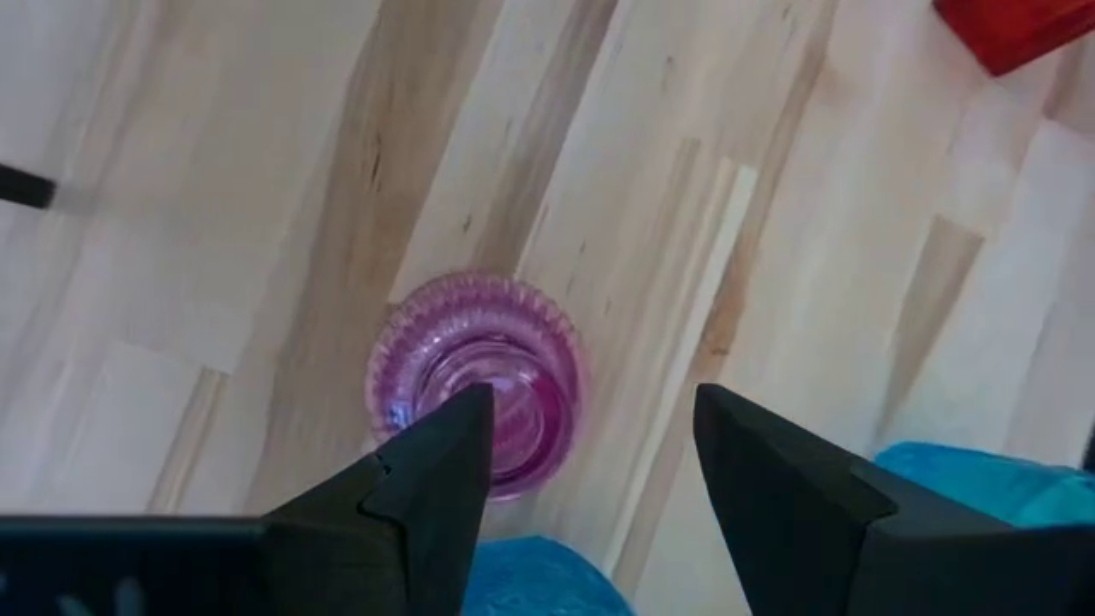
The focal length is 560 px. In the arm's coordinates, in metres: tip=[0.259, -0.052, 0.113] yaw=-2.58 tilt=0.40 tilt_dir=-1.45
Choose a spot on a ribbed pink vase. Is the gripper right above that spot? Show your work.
Ribbed pink vase: pixel (476, 331)
Where the gripper would land: (523, 361)
Error right in the picture ≈ -0.021 m
Error up in the picture ≈ 0.013 m
Picture right, in the arm's axes = (cos(yaw), sin(yaw)) = (cos(-2.58), sin(-2.58)) = (-0.846, -0.533)
Picture up, in the arm's axes = (-sin(yaw), cos(yaw)) = (0.533, -0.846)
Move = error right × picture right + error up × picture up = -0.021 × (-0.846, -0.533) + 0.013 × (0.533, -0.846) = (0.025, 0.000) m
New position = tip + move = (0.259, -0.052) + (0.025, 0.000) = (0.284, -0.052) m
Distance to move = √(0.025² + 0.000²) = 0.025 m
Lined up (within 0.02 m)? 0.025 ≥ 0.02, so no
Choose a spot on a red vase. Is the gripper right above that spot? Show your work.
Red vase: pixel (1010, 31)
Where the gripper would land: (523, 361)
Error right in the picture ≈ 0.222 m
Error up in the picture ≈ 0.148 m
Picture right, in the arm's axes = (cos(yaw), sin(yaw)) = (cos(-2.58), sin(-2.58)) = (-0.846, -0.533)
Picture up, in the arm's axes = (-sin(yaw), cos(yaw)) = (0.533, -0.846)
Move = error right × picture right + error up × picture up = 0.222 × (-0.846, -0.533) + 0.148 × (0.533, -0.846) = (-0.109, -0.244) m
New position = tip + move = (0.259, -0.052) + (-0.109, -0.244) = (0.150, -0.296) m
Distance to move = √((-0.109)² + (-0.244)²) = 0.267 m
Lined up (within 0.02 m)? 0.267 ≥ 0.02, so no
